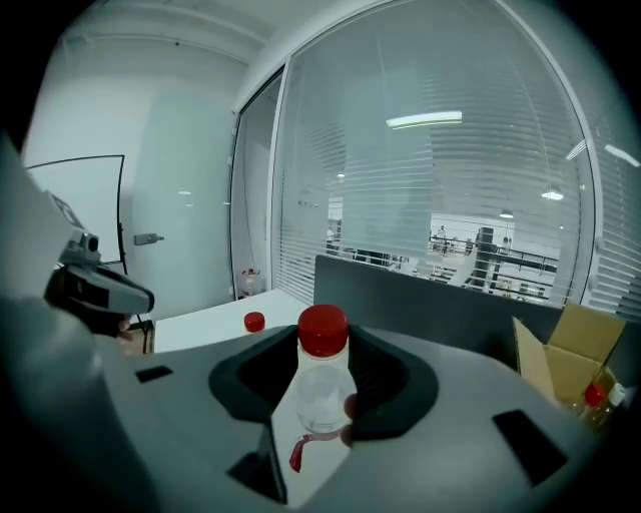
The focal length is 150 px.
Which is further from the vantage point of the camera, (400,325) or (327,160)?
(327,160)

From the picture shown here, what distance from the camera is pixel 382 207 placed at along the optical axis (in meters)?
0.470

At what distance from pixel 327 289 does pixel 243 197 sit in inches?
67.63

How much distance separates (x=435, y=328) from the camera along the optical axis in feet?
1.052

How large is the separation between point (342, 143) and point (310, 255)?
49.2cm

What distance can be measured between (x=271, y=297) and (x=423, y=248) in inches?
26.93

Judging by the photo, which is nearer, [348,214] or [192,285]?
[348,214]

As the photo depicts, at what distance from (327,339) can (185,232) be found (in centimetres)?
159.1

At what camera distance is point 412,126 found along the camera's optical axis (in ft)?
1.146

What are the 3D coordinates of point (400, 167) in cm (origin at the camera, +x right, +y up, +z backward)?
(24.6, 26.1, -40.8)

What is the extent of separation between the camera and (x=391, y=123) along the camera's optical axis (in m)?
0.388

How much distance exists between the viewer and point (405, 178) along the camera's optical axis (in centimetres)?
40.6

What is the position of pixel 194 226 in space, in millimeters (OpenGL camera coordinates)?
(-1170, 222, -1145)

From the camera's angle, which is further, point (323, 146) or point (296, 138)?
point (296, 138)

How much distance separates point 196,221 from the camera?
1.156m

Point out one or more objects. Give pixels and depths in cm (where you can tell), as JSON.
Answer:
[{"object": "red-capped bottle", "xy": [324, 381]}, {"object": "white tabletop", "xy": [200, 329], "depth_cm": 41.9}, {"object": "open cardboard box", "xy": [561, 356]}]

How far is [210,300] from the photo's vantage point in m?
1.327

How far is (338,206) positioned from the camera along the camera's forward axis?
0.577 m
